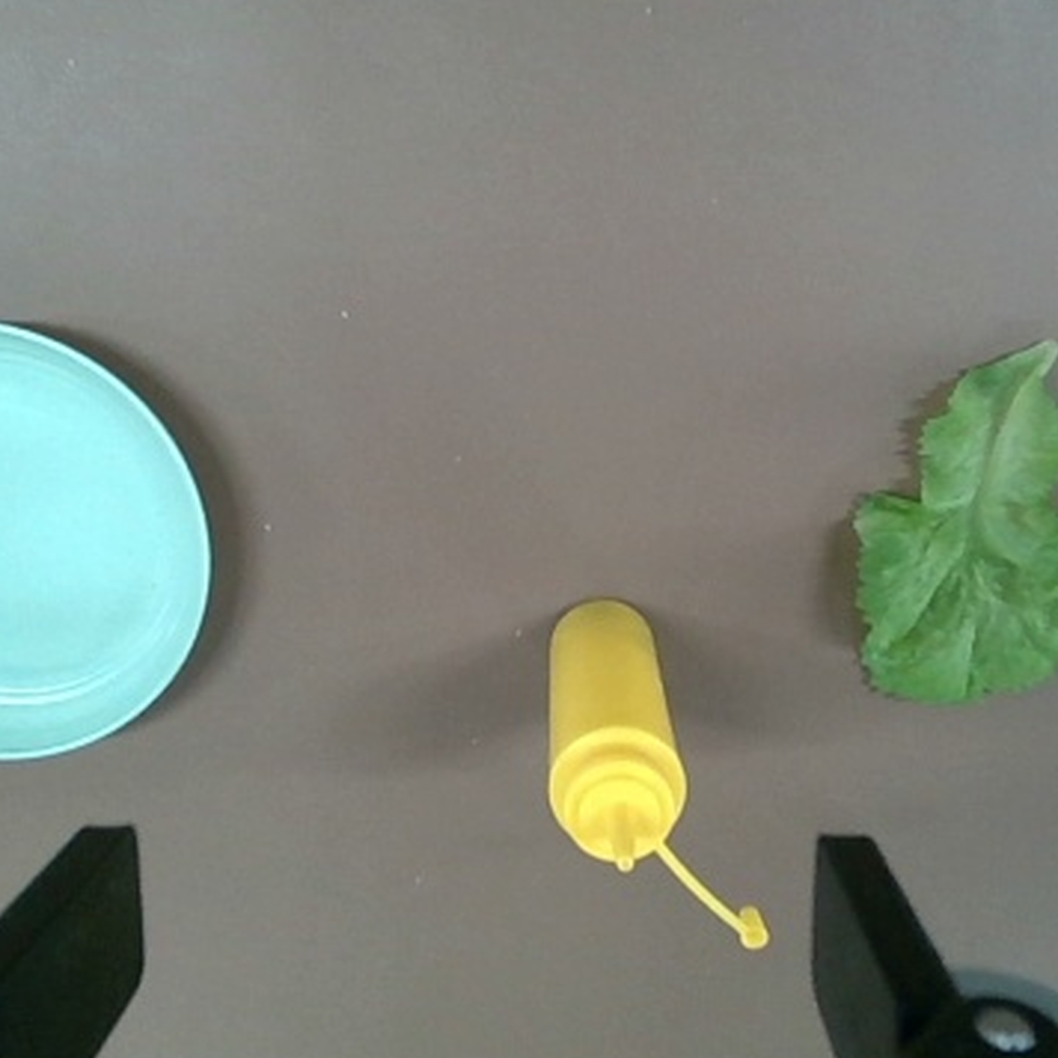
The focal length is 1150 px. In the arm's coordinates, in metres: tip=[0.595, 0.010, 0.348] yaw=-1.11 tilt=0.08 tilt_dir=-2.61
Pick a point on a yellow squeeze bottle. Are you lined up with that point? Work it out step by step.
Yellow squeeze bottle: at (616, 726)
Where the gripper would land: (524, 422)
Error right in the image ≈ 0.032 m
Error up in the image ≈ -0.082 m
Image right, in the arm's axes = (cos(yaw), sin(yaw)) = (cos(-1.11), sin(-1.11)) = (0.445, -0.896)
Image up, in the arm's axes = (-sin(yaw), cos(yaw)) = (0.896, 0.445)
Move = error right × image right + error up × image up = 0.032 × (0.445, -0.896) + (-0.082) × (0.896, 0.445) = (-0.059, -0.065) m
New position = tip + move = (0.595, 0.010) + (-0.059, -0.065) = (0.536, -0.055) m
Length of the move = √((-0.059)² + (-0.065)²) = 0.088 m
Lined up (within 0.02 m)? 0.088 ≥ 0.02, so no
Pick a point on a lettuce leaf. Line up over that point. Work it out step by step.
Lettuce leaf: at (982, 542)
Where the gripper would land: (524, 422)
Error right in the image ≈ 0.202 m
Error up in the image ≈ -0.056 m
Image right, in the arm's axes = (cos(yaw), sin(yaw)) = (cos(-1.11), sin(-1.11)) = (0.445, -0.896)
Image up, in the arm's axes = (-sin(yaw), cos(yaw)) = (0.896, 0.445)
Move = error right × image right + error up × image up = 0.202 × (0.445, -0.896) + (-0.056) × (0.896, 0.445) = (0.040, -0.206) m
New position = tip + move = (0.595, 0.010) + (0.040, -0.206) = (0.635, -0.196) m
Length of the move = √(0.040² + (-0.206)²) = 0.210 m
Already lined up (within 0.02 m)? 0.210 ≥ 0.02, so no
